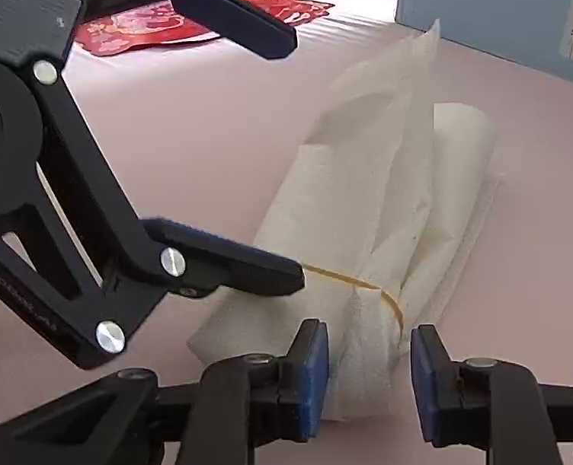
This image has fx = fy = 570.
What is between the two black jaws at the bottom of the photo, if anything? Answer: The end of a cream, cloth-like bundle
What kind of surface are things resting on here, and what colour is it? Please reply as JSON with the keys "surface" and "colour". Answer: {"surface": "tabletop", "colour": "pale pink"}
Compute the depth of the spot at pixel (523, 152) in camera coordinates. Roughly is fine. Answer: around 12 inches
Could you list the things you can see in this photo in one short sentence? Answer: I can see black gripper parts, a cream folded cloth-like bundle with a thin yellowish band, a red patterned item and something blue in the background.
